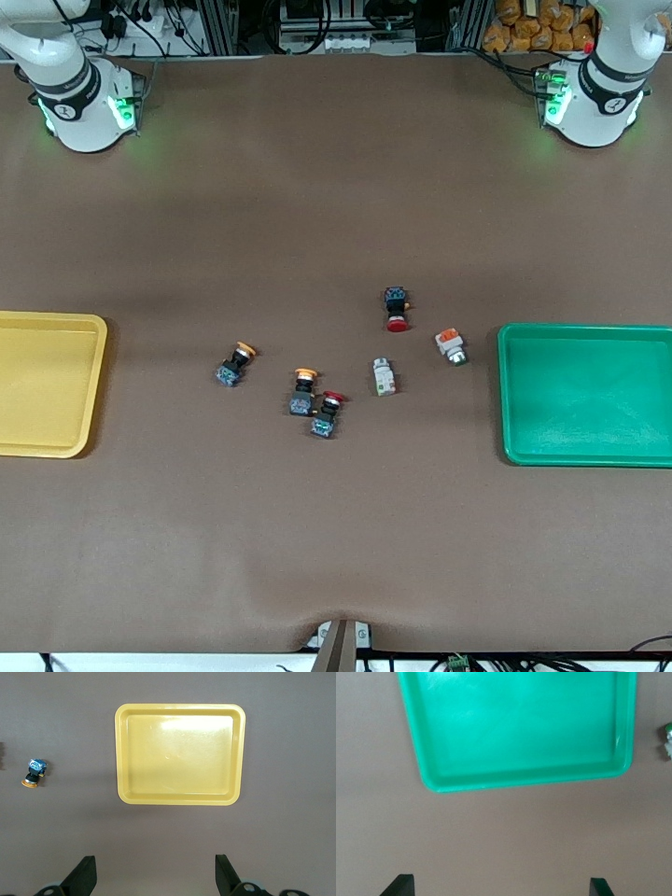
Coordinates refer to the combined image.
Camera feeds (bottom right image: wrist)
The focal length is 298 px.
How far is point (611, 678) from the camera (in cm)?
44.7
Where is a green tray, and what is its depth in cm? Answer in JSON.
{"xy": [518, 779], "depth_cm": 48.7}
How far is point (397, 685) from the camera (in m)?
0.44
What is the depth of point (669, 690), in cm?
45.9
